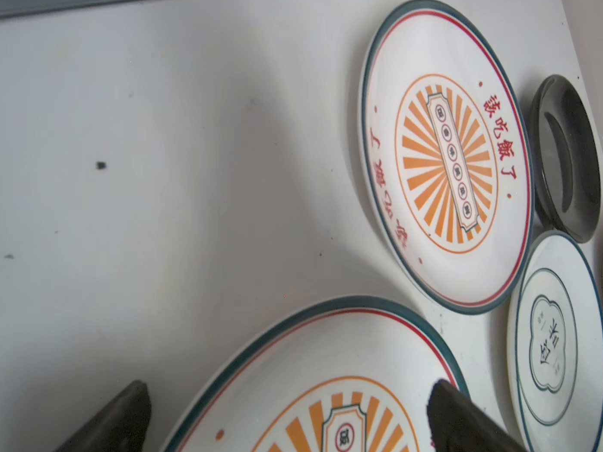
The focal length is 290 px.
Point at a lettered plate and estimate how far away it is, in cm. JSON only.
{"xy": [440, 123], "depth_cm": 19.0}
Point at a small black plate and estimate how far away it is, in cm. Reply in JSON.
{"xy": [567, 172], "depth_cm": 30.0}
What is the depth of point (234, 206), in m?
0.12
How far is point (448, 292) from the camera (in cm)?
16.4
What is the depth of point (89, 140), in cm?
9.5
